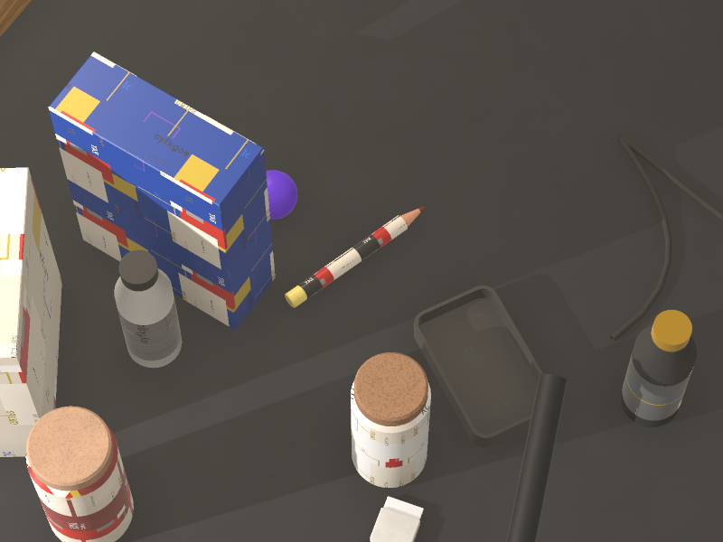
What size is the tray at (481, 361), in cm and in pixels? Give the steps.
True size ≈ 13.0 cm
Edges: (447, 300), (520, 431)
Size in the image = √((520 - 447)² + (431 - 300)²) = 150 px
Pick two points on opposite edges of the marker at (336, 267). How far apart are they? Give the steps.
True size ≈ 14.9 cm
Edges: (288, 302), (424, 207)
Size in the image = √((424 - 288)² + (302 - 207)²) = 166 px
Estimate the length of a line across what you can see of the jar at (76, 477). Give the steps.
True size ≈ 6.7 cm
Edges: (36, 489), (122, 464)
Size in the image = √((122 - 36)² + (489 - 464)²) = 90 px
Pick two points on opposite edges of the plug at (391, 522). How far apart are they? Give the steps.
True size ≈ 3.3 cm
Edges: (378, 518), (417, 531)
Size in the image = √((417 - 378)² + (531 - 518)²) = 41 px
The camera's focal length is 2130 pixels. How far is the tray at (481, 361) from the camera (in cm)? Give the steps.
Depth = focal length · true size / size in the image = 2130 · 13.0 / 150 = 184.6 cm
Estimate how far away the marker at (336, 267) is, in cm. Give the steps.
Depth = focal length · true size / size in the image = 2130 · 14.9 / 166 = 191.2 cm
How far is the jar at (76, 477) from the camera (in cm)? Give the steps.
Depth = focal length · true size / size in the image = 2130 · 6.7 / 90 = 158.6 cm
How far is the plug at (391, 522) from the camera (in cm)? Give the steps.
Depth = focal length · true size / size in the image = 2130 · 3.3 / 41 = 171.4 cm
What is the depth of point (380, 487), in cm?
173.8
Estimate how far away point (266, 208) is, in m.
1.700
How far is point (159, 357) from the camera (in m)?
1.768
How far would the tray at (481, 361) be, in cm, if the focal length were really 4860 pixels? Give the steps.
Depth = focal length · true size / size in the image = 4860 · 13.0 / 150 = 421.2 cm
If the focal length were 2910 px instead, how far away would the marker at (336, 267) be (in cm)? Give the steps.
Depth = focal length · true size / size in the image = 2910 · 14.9 / 166 = 261.2 cm
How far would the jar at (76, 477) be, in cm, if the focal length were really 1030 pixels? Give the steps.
Depth = focal length · true size / size in the image = 1030 · 6.7 / 90 = 76.7 cm
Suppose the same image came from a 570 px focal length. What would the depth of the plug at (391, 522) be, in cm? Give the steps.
Depth = focal length · true size / size in the image = 570 · 3.3 / 41 = 45.9 cm
